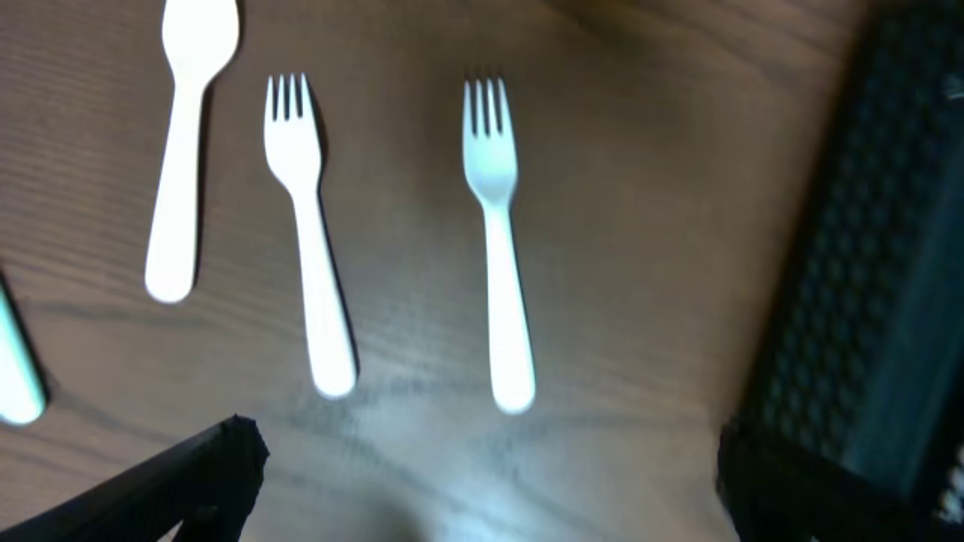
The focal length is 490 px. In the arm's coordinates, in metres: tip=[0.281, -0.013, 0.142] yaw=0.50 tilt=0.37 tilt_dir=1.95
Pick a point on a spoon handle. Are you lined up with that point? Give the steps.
Spoon handle: pixel (172, 246)
Where the gripper would land: (470, 310)
Offset right in the picture ≈ -0.147 m
Offset up in the picture ≈ 0.032 m
Picture right, in the arm's axes = (cos(yaw), sin(yaw)) = (cos(0.50), sin(0.50)) = (0.878, 0.479)
Picture up, in the arm's axes = (-sin(yaw), cos(yaw)) = (-0.479, 0.878)
Move = offset right × picture right + offset up × picture up = -0.147 × (0.878, 0.479) + 0.032 × (-0.479, 0.878) = (-0.144, -0.042) m
New position = tip + move = (0.281, -0.013) + (-0.144, -0.042) = (0.137, -0.055) m
Distance to move = √((-0.144)² + (-0.042)²) = 0.150 m
Lined up (within 0.02 m)? 0.150 ≥ 0.02, so no
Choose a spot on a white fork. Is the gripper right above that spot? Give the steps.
White fork: pixel (292, 149)
Where the gripper would land: (470, 310)
Offset right in the picture ≈ -0.085 m
Offset up in the picture ≈ 0.078 m
Picture right, in the arm's axes = (cos(yaw), sin(yaw)) = (cos(0.50), sin(0.50)) = (0.878, 0.479)
Picture up, in the arm's axes = (-sin(yaw), cos(yaw)) = (-0.479, 0.878)
Move = offset right × picture right + offset up × picture up = -0.085 × (0.878, 0.479) + 0.078 × (-0.479, 0.878) = (-0.112, 0.028) m
New position = tip + move = (0.281, -0.013) + (-0.112, 0.028) = (0.169, 0.015) m
Distance to move = √((-0.112)² + 0.028²) = 0.115 m
Lined up (within 0.02 m)? 0.115 ≥ 0.02, so no
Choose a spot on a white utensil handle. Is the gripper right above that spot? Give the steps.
White utensil handle: pixel (509, 348)
Where the gripper would land: (470, 310)
Offset right in the picture ≈ 0.019 m
Offset up in the picture ≈ -0.019 m
Picture right, in the arm's axes = (cos(yaw), sin(yaw)) = (cos(0.50), sin(0.50)) = (0.878, 0.479)
Picture up, in the arm's axes = (-sin(yaw), cos(yaw)) = (-0.479, 0.878)
Move = offset right × picture right + offset up × picture up = 0.019 × (0.878, 0.479) + (-0.019) × (-0.479, 0.878) = (0.026, -0.008) m
New position = tip + move = (0.281, -0.013) + (0.026, -0.008) = (0.307, -0.021) m
Distance to move = √(0.026² + (-0.008)²) = 0.027 m
Lined up (within 0.02 m)? 0.027 ≥ 0.02, so no
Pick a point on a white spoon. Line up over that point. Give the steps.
White spoon: pixel (199, 30)
Where the gripper would land: (470, 310)
Offset right in the picture ≈ -0.128 m
Offset up in the picture ≈ 0.134 m
Picture right, in the arm's axes = (cos(yaw), sin(yaw)) = (cos(0.50), sin(0.50)) = (0.878, 0.479)
Picture up, in the arm's axes = (-sin(yaw), cos(yaw)) = (-0.479, 0.878)
Move = offset right × picture right + offset up × picture up = -0.128 × (0.878, 0.479) + 0.134 × (-0.479, 0.878) = (-0.177, 0.056) m
New position = tip + move = (0.281, -0.013) + (-0.177, 0.056) = (0.104, 0.043) m
Distance to move = √((-0.177)² + 0.056²) = 0.186 m
Lined up before moving (within 0.02 m)? 0.186 ≥ 0.02, so no
